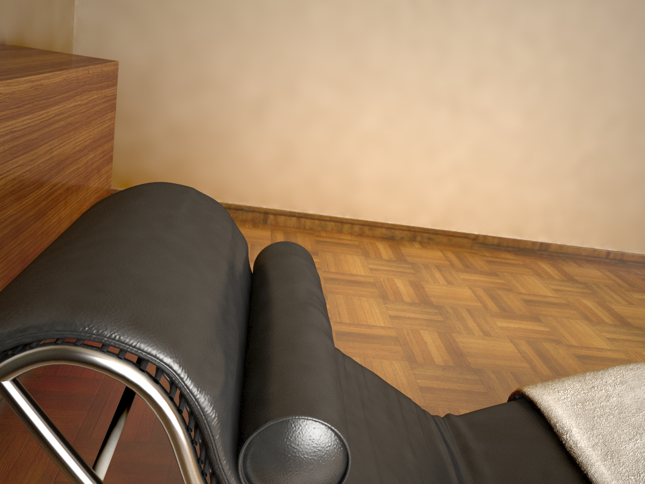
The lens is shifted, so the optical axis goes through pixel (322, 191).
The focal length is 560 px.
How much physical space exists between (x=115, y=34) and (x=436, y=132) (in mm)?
1896

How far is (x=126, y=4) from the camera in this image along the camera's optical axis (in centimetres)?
298

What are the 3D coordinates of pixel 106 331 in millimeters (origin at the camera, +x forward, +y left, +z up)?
(568, 221, -142)

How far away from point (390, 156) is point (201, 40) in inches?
50.0

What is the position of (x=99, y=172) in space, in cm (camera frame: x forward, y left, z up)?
(223, 89, 8)

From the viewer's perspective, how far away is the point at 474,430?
1233 mm

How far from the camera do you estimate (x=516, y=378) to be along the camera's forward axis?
2115mm

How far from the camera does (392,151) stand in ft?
10.9

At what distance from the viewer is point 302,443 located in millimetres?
618

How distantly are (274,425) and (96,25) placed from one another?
9.48 feet

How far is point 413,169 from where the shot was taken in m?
3.38

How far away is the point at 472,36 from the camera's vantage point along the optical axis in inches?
126

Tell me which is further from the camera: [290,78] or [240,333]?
[290,78]

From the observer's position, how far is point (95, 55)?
3.04m

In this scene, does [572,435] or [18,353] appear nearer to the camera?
[18,353]

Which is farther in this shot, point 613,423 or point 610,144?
point 610,144

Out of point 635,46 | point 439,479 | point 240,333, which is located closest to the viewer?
point 240,333

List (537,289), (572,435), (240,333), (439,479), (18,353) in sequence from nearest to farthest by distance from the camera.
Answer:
(18,353), (240,333), (439,479), (572,435), (537,289)

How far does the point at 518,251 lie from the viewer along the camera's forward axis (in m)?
3.59

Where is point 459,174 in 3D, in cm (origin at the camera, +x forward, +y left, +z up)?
(341, -84, 10)

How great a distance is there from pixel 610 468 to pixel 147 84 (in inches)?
110

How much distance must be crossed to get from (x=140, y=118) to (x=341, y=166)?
1.19m

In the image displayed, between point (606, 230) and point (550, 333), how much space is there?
1.39 m
